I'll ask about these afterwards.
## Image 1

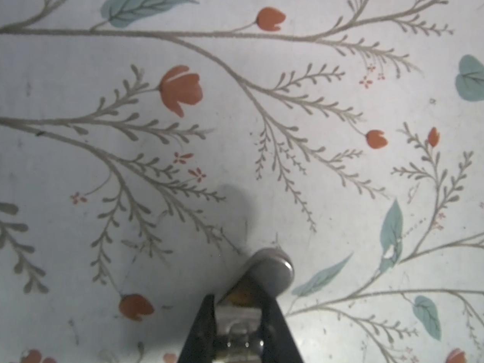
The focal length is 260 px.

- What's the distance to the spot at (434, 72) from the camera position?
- 10.9 centimeters
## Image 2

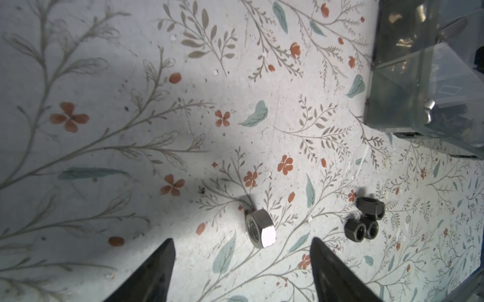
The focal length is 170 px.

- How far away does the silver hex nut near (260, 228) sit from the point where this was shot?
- 11.7 centimeters
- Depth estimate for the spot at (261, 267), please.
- 14.7 centimeters
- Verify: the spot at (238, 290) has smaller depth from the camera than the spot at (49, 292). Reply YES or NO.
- NO
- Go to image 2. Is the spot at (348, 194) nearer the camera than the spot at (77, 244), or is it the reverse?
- the spot at (77, 244)
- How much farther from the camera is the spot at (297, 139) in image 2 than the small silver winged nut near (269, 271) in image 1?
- 5.1 centimeters
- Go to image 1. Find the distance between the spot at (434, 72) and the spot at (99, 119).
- 13.5 centimeters
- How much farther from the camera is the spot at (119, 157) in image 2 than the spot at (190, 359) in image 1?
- 3.0 centimeters
